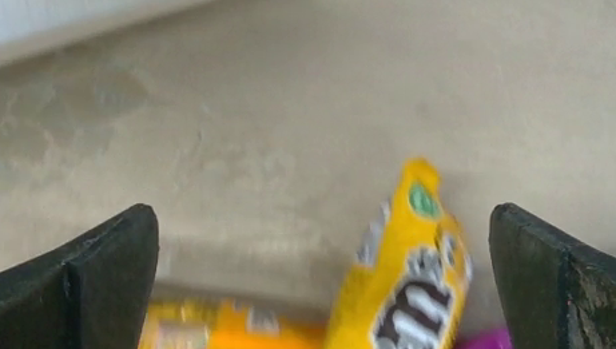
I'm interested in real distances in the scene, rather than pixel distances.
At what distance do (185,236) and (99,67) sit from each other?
0.095 meters

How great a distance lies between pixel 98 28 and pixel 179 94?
2.45 inches

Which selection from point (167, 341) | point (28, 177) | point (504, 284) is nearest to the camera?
point (504, 284)

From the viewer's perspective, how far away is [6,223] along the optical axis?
0.912 ft

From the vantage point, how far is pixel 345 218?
0.280 m

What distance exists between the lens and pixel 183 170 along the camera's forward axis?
283mm

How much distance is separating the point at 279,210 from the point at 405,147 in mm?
69

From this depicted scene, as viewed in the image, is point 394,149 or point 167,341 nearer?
point 167,341

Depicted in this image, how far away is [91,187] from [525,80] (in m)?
0.222

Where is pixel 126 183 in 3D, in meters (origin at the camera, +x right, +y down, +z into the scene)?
(-0.087, 0.004, 0.281)

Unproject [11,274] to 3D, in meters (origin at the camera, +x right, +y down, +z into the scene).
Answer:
(-0.050, 0.017, 0.100)

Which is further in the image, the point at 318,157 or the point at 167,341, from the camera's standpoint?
the point at 318,157

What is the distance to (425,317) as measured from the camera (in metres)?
0.215

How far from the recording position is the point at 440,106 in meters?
0.289

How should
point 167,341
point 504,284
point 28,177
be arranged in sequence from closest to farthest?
point 504,284 < point 167,341 < point 28,177

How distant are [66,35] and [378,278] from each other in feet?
0.509

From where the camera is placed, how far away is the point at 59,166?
0.283 m

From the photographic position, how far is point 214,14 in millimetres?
295

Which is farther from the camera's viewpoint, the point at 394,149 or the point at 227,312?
the point at 394,149

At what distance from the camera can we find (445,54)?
29.4 cm

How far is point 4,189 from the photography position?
0.281 meters

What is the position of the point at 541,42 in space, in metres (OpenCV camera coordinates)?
(0.122, -0.069, 0.295)

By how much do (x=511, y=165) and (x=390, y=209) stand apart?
84 mm
